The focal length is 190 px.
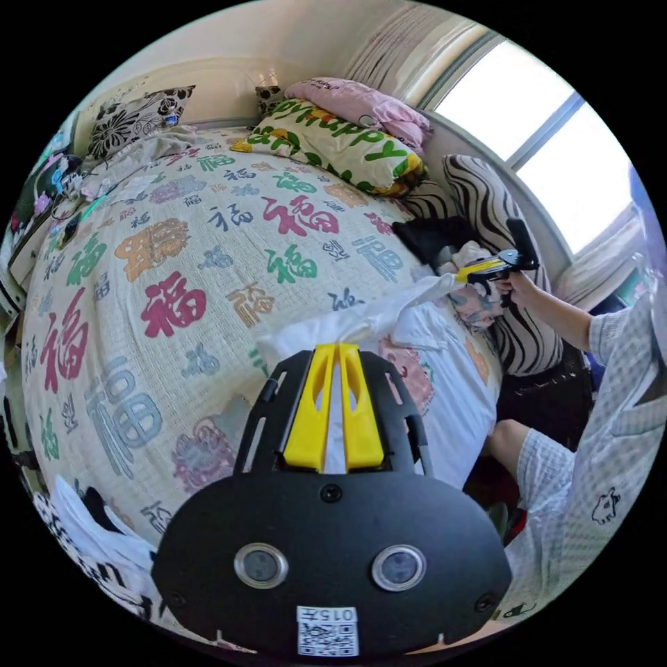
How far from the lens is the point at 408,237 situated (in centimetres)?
57.2

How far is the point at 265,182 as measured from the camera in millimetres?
445

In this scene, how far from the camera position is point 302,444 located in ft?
0.213

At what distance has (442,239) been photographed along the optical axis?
57.6 centimetres

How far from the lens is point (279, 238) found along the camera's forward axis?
1.214 ft

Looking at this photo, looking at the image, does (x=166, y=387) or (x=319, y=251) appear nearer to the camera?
(x=166, y=387)

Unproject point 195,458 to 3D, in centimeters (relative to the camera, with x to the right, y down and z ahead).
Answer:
(-18.4, 15.1, 18.3)

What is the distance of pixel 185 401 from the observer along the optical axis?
0.205 metres

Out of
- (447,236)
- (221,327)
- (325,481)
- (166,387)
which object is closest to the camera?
(325,481)

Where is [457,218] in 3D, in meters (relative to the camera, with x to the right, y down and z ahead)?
(0.454, -0.463, 0.571)

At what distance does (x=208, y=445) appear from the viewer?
197 millimetres

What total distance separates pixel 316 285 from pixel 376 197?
624 millimetres

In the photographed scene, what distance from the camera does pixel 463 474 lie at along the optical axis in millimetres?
332

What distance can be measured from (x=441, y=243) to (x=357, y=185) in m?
0.410

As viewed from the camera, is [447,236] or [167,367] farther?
[447,236]

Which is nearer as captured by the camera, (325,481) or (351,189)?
(325,481)

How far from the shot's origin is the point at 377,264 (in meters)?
0.461

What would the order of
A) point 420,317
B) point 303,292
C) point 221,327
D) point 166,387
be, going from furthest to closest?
point 420,317
point 303,292
point 221,327
point 166,387

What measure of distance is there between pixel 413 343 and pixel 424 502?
392 mm

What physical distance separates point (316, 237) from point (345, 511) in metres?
0.468

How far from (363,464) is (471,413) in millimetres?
492

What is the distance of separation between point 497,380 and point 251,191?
970mm

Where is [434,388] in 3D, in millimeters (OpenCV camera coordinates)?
(206, 101, 378)
